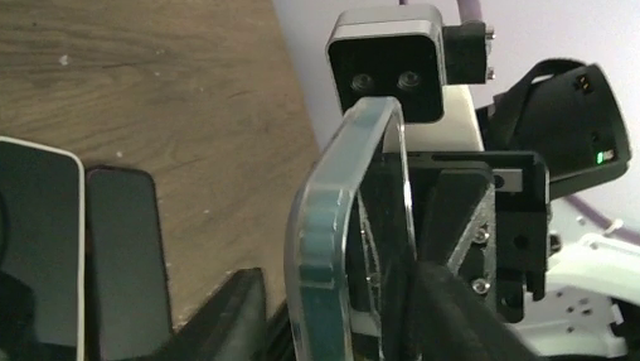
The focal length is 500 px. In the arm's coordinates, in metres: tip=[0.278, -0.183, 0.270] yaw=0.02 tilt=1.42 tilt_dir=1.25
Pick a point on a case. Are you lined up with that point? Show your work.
Case: at (340, 237)
Going straight down, the gripper lands: left of the picture
Error right in the picture ≈ -0.016 m (measured in the arm's xy plane; from this camera angle, the point appears right of the landing spot)
Error up in the picture ≈ 0.002 m
Picture right, in the arm's axes = (cos(yaw), sin(yaw)) = (cos(0.02), sin(0.02)) = (1.000, 0.020)
Picture up, in the arm's axes = (-sin(yaw), cos(yaw)) = (-0.020, 1.000)
Move = error right × picture right + error up × picture up = -0.016 × (1.000, 0.020) + 0.002 × (-0.020, 1.000) = (-0.016, 0.002) m
Target = tip + move = (0.278, -0.183) + (-0.016, 0.002) = (0.262, -0.181) m
Distance to move = √((-0.016)² + 0.002²) = 0.016 m
Lined up (within 0.02 m)? 0.016 < 0.02, so yes
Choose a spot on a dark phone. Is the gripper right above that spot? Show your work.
Dark phone: at (126, 269)
Going straight down, the gripper lands: left of the picture
Error right in the picture ≈ 0.161 m
Error up in the picture ≈ 0.130 m
Picture right, in the arm's axes = (cos(yaw), sin(yaw)) = (cos(0.02), sin(0.02)) = (1.000, 0.020)
Picture up, in the arm's axes = (-sin(yaw), cos(yaw)) = (-0.020, 1.000)
Move = error right × picture right + error up × picture up = 0.161 × (1.000, 0.020) + 0.130 × (-0.020, 1.000) = (0.158, 0.133) m
Target = tip + move = (0.278, -0.183) + (0.158, 0.133) = (0.436, -0.050) m
Distance to move = √(0.158² + 0.133²) = 0.207 m
Lined up (within 0.02 m)? 0.207 ≥ 0.02, so no
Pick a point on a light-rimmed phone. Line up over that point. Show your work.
Light-rimmed phone: at (17, 269)
Going straight down, the gripper lands: left of the picture
Error right in the picture ≈ 0.083 m
Error up in the picture ≈ 0.094 m
Picture right, in the arm's axes = (cos(yaw), sin(yaw)) = (cos(0.02), sin(0.02)) = (1.000, 0.020)
Picture up, in the arm's axes = (-sin(yaw), cos(yaw)) = (-0.020, 1.000)
Move = error right × picture right + error up × picture up = 0.083 × (1.000, 0.020) + 0.094 × (-0.020, 1.000) = (0.081, 0.096) m
Target = tip + move = (0.278, -0.183) + (0.081, 0.096) = (0.359, -0.087) m
Distance to move = √(0.081² + 0.096²) = 0.126 m
Lined up to begin with (within 0.02 m)? 0.126 ≥ 0.02, so no
